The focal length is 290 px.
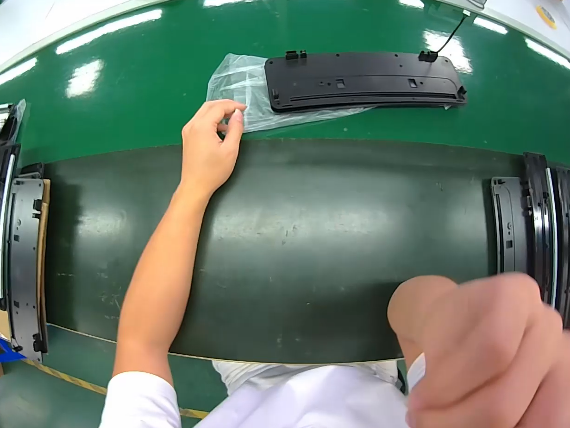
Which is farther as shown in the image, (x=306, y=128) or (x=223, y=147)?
(x=306, y=128)

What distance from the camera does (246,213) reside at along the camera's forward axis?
1.331ft

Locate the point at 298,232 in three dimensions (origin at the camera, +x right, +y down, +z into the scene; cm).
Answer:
(1.9, 2.6, 40.2)

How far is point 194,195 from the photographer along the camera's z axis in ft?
1.16

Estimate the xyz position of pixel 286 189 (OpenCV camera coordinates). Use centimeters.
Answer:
(0.2, -3.5, 40.8)

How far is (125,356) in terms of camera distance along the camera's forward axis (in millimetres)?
286

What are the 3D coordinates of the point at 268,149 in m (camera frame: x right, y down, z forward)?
(-0.023, -0.095, 0.416)

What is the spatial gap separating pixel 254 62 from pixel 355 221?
317 mm

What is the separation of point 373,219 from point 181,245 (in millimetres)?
269

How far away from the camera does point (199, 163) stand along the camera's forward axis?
0.35m

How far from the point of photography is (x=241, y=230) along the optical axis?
0.40 m

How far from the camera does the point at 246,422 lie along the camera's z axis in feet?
0.88

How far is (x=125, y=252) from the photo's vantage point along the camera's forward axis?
1.344ft

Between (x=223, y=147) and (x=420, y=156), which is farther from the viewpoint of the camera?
(x=420, y=156)

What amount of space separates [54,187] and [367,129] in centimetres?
58.0

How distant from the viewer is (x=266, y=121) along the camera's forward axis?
0.43 m

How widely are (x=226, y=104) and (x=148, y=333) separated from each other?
1.055ft

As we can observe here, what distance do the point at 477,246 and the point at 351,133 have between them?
28.1cm

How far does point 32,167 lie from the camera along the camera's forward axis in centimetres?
40.4

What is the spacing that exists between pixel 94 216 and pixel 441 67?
2.256 feet
